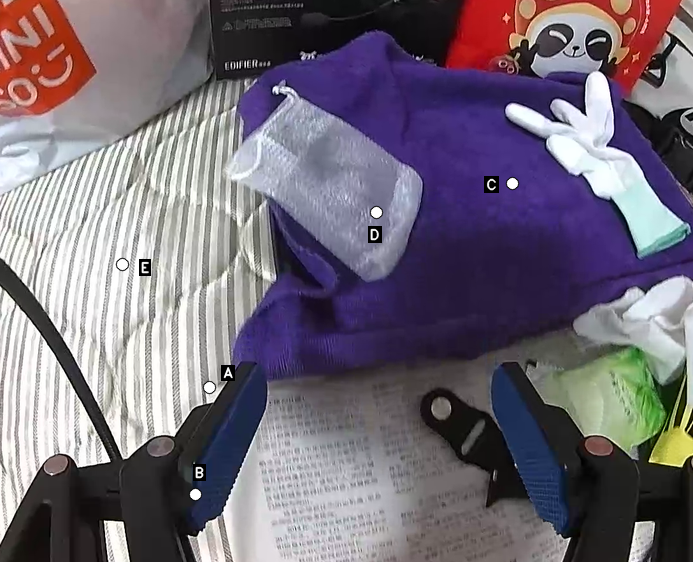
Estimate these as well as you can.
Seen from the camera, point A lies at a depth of 0.175 m.
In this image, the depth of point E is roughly 0.210 m.
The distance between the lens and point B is 0.068 m.
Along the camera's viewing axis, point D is 0.217 m out.
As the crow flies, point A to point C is 0.235 m.
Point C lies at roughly 0.256 m from the camera.
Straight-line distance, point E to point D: 0.156 m.
